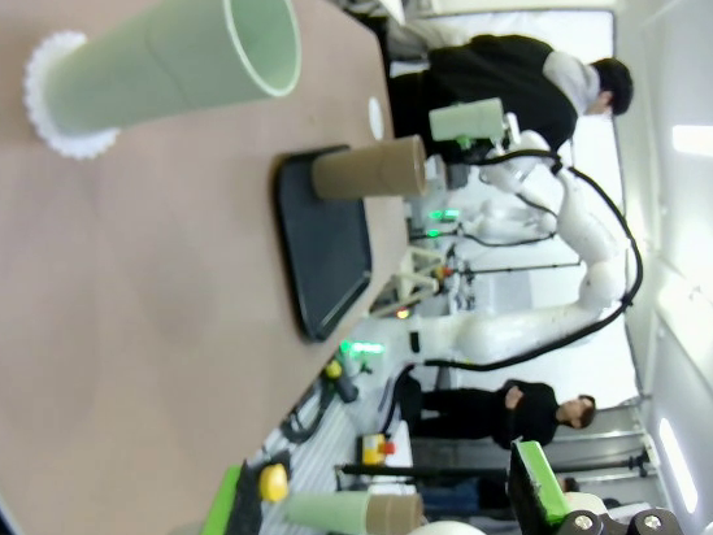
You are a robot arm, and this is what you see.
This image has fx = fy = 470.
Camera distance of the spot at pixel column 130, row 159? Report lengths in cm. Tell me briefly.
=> About 35.2 centimeters from the camera.
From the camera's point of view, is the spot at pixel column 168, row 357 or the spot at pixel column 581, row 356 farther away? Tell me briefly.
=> Looks like the spot at pixel column 581, row 356.
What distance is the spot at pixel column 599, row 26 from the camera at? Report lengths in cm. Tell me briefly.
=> Roughly 318.5 centimeters from the viewpoint.
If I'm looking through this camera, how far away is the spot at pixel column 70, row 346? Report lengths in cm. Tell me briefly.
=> About 28.6 centimeters from the camera.
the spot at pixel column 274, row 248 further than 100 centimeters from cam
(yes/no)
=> No.
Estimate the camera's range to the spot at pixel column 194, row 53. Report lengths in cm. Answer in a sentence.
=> The camera is 21.0 centimeters from the spot at pixel column 194, row 53.
